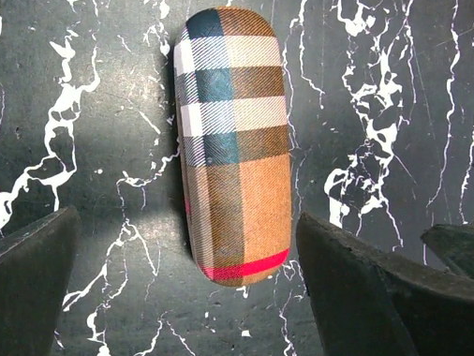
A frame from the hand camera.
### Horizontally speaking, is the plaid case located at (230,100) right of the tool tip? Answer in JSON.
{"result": true}

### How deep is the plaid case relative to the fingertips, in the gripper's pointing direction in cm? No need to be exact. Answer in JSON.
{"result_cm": 7}

